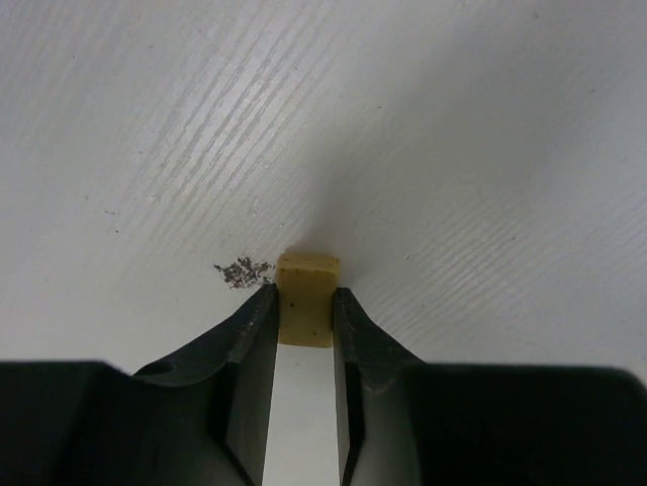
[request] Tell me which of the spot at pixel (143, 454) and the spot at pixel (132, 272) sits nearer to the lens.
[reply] The spot at pixel (143, 454)
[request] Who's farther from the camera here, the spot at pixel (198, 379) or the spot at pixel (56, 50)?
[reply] The spot at pixel (56, 50)
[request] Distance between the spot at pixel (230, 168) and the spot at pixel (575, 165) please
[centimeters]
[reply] 11.2cm
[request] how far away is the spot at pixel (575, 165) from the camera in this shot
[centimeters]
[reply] 12.5cm
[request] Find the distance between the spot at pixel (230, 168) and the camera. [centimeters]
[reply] 13.5cm
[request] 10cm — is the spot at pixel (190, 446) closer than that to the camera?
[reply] Yes
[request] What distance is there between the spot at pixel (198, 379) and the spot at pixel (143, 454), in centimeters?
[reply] 1.8cm
